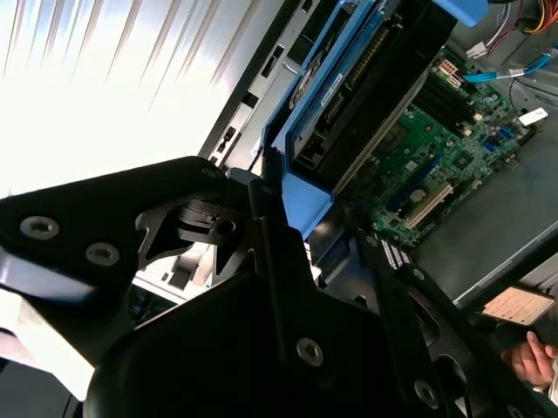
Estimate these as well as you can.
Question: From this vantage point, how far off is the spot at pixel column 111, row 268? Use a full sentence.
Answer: The spot at pixel column 111, row 268 sits 66 mm from the camera.

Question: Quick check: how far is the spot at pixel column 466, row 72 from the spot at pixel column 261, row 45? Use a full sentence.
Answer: The real-world distance between the spot at pixel column 466, row 72 and the spot at pixel column 261, row 45 is approximately 283 mm.

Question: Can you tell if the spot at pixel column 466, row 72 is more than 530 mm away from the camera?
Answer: No

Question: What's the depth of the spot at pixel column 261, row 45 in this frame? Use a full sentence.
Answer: From where the picture was taken, the spot at pixel column 261, row 45 is about 267 mm away.

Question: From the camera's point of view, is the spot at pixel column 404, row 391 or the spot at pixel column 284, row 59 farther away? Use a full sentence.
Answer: Seen from the camera, of the spot at pixel column 284, row 59 and the spot at pixel column 404, row 391 the further one is the spot at pixel column 284, row 59.

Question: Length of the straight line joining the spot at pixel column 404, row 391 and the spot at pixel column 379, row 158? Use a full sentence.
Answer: Going straight from the spot at pixel column 404, row 391 to the spot at pixel column 379, row 158 covers 432 mm.

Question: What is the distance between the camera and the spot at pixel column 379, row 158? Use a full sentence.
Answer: The distance from the camera to the spot at pixel column 379, row 158 is 471 mm.

